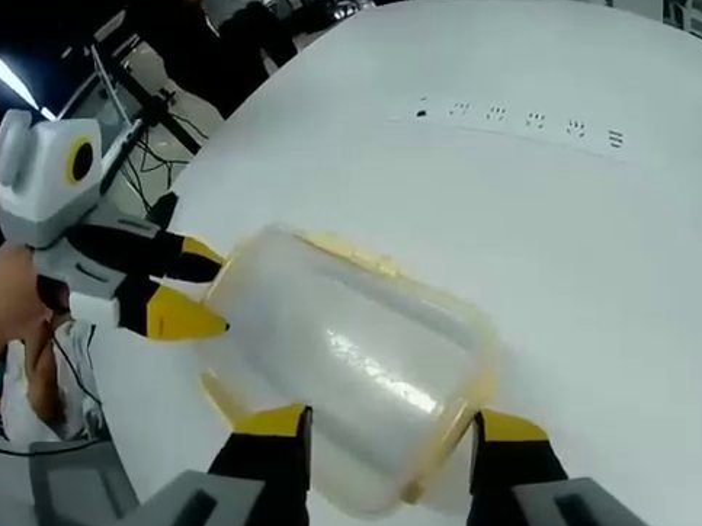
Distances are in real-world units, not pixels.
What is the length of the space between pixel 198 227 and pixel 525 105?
454 mm

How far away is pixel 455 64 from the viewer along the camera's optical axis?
345 mm

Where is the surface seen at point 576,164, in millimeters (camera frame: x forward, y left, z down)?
(200, -190, -86)

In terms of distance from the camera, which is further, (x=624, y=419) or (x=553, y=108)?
(x=553, y=108)

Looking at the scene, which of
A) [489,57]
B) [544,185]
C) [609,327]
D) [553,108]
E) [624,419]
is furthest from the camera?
[489,57]

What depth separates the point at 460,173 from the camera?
0.818 feet

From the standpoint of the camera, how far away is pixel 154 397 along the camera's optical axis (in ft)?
0.97

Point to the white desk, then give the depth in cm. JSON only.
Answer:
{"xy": [616, 269], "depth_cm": 15.1}

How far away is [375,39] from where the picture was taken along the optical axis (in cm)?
51.5

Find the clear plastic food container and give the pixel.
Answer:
(349,363)

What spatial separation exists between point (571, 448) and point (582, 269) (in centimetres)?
12.0

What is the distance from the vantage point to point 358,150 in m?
0.33

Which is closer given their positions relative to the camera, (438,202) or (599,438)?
(599,438)

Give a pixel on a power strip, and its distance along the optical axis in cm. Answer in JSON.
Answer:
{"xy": [518, 118], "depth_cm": 25.1}

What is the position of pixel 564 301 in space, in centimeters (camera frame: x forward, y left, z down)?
(16.3, -13.8, 2.6)

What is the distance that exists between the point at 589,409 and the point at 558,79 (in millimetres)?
354

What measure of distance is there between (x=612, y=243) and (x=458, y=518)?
21.4cm

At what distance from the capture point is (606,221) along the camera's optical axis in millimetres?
168

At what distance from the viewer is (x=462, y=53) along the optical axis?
0.36m

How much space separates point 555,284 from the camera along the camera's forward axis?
171 millimetres
